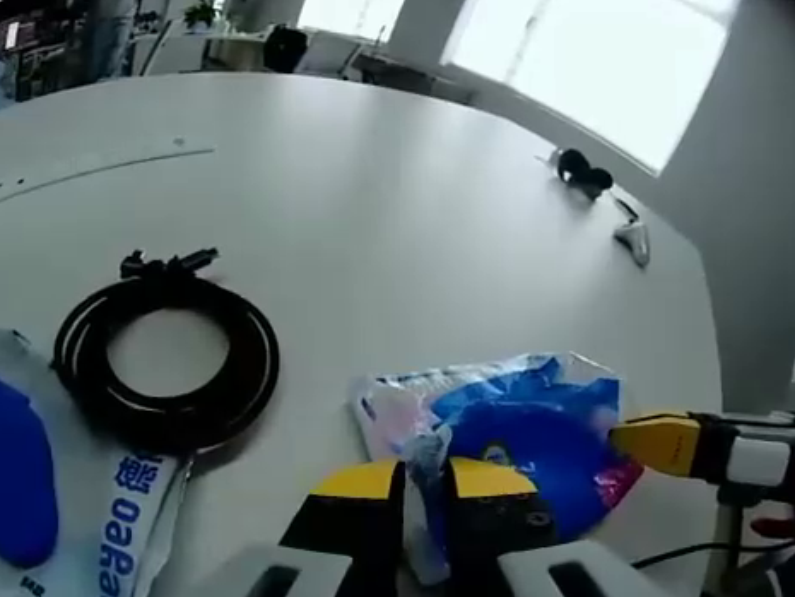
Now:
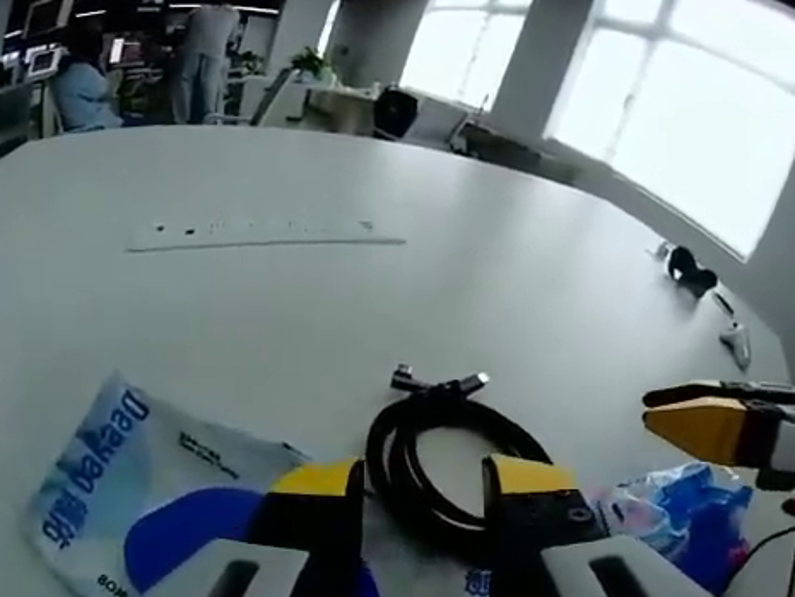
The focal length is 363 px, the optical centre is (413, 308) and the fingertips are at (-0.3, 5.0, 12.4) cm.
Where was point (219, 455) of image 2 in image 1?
out of view
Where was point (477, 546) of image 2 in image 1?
[147, 427]
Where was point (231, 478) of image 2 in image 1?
out of view
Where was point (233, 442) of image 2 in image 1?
out of view
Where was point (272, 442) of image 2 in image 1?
[7, 331]
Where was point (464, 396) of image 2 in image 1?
[189, 273]
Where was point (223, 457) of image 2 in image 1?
out of view
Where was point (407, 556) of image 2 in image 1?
[82, 435]
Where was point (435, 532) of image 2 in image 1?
[105, 409]
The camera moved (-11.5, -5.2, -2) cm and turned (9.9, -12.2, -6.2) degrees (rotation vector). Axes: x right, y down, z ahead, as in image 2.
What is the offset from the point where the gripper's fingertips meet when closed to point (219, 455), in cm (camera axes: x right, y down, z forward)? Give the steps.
Match in image 1: out of view, so can't triangulate
Depth by eye ≈ 13.6 cm
Right of the camera ≈ -8.7 cm
Down from the camera ≈ 6.6 cm
From the fingertips = (right, down, depth) − fingertips = (-8.7, 6.6, 13.6) − (-0.3, 5.0, 12.4) = (-8.4, 1.6, 1.2) cm
Between the fingers? no
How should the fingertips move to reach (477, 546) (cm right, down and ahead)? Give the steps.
Match in image 1: (147, 427)
Lens distortion: too large to triangulate
Depth by eye ≈ 13.6 cm
Right of the camera ≈ 2.9 cm
Down from the camera ≈ 10.7 cm
From the fingertips = (right, down, depth) − fingertips = (2.9, 10.7, 13.6) − (-0.3, 5.0, 12.4) = (3.2, 5.7, 1.2) cm
Between the fingers? no
